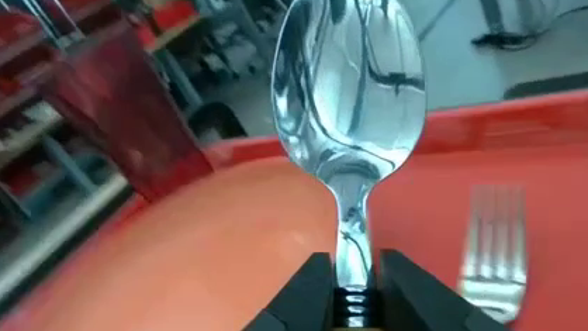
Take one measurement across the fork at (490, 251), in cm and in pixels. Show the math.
True span ≈ 2.9 cm
Edge pixels: (463, 248), (528, 257)
Span in the image = √((528 - 463)² + (257 - 248)²) = 66 px
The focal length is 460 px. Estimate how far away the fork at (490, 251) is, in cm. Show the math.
Distance = focal length × true span / span in the image = 460 × 2.9 / 66 = 20.2 cm
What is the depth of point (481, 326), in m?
0.07
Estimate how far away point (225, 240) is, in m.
0.33
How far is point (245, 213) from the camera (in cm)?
33.0
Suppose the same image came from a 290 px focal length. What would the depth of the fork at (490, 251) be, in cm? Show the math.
Distance = focal length × true span / span in the image = 290 × 2.9 / 66 = 12.7 cm
